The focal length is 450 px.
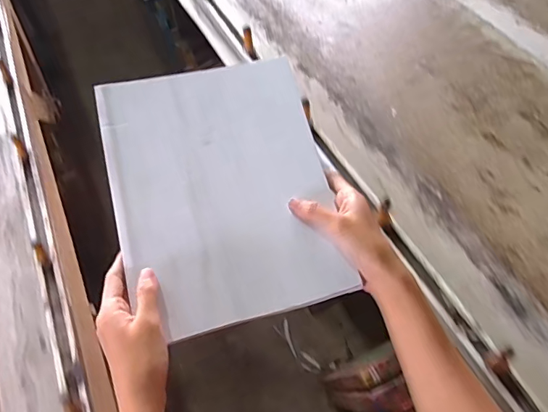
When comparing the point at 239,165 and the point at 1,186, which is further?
the point at 1,186

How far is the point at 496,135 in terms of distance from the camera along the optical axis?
65.2 cm

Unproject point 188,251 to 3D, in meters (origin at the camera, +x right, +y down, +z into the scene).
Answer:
(-0.077, 0.041, 0.407)

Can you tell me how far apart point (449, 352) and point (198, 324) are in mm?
211

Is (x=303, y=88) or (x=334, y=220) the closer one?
(x=334, y=220)

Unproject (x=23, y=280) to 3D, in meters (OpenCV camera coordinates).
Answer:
(-0.344, 0.102, 0.620)

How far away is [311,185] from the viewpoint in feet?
1.458

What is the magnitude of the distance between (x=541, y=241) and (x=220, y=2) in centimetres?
68.6

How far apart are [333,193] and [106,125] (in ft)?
0.777

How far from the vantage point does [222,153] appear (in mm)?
455

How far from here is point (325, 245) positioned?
1.385 ft

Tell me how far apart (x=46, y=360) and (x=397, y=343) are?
16.67 inches

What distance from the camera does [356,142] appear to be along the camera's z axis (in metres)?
0.657

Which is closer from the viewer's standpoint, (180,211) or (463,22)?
(180,211)

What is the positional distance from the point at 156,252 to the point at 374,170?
34.2 cm

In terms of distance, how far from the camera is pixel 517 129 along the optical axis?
2.149ft

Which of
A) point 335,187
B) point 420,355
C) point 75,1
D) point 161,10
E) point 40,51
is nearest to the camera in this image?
point 420,355

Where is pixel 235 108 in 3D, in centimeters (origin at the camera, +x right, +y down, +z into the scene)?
(-4.1, -10.2, 47.3)

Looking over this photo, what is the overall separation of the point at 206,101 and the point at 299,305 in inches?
9.11

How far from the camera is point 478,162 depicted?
0.624 metres

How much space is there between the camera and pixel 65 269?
2.052 ft

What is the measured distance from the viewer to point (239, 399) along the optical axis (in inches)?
49.77

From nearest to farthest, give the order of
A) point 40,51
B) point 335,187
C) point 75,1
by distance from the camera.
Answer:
point 335,187
point 40,51
point 75,1
